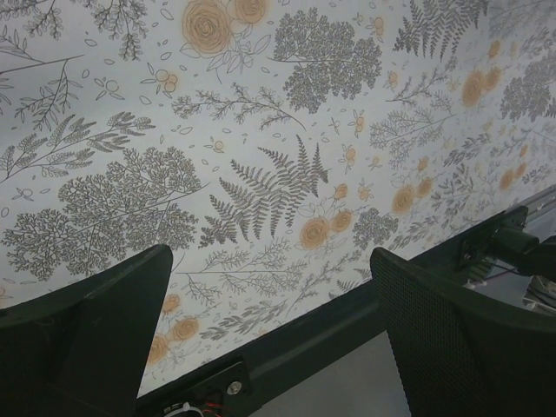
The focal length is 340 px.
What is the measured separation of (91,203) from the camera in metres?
0.265

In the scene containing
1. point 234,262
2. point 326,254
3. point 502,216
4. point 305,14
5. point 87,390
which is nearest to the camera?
point 87,390

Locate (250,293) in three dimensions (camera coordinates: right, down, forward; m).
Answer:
(-0.023, 0.091, 0.382)

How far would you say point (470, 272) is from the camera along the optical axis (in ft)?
2.100

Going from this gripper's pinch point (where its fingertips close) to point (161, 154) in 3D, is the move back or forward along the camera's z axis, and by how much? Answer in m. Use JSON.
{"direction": "forward", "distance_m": 0.128}

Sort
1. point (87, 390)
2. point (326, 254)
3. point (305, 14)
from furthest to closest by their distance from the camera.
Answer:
point (326, 254) → point (305, 14) → point (87, 390)

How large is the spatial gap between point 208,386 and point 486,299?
1.264 feet

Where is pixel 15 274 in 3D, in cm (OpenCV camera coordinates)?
(-19.5, 4.7, 25.6)

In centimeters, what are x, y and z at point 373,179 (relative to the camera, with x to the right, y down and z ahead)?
(12.5, -3.9, 41.3)

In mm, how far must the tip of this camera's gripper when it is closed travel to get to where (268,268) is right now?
236

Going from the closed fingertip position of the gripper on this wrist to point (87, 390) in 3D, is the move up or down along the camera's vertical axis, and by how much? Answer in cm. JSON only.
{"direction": "down", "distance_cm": 2.7}

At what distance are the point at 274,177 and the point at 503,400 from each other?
0.287m

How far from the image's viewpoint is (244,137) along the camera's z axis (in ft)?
1.014

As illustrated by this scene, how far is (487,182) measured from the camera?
55.2 centimetres

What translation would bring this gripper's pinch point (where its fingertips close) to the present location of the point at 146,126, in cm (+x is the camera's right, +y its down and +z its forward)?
(-9.6, -8.4, 11.5)

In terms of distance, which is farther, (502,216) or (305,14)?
(502,216)

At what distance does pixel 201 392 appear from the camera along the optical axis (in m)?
0.395

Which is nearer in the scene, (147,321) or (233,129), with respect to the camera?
(147,321)

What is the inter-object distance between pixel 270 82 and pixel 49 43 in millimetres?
166

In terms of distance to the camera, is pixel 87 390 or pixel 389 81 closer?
pixel 87 390

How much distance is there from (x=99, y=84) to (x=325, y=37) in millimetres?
200

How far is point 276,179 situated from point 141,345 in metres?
0.244

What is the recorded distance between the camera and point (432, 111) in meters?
0.422

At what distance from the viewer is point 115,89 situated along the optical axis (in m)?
0.245

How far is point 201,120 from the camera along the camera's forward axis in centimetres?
28.4

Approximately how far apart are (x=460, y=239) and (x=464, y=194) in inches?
3.44

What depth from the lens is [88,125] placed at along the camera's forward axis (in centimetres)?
24.4
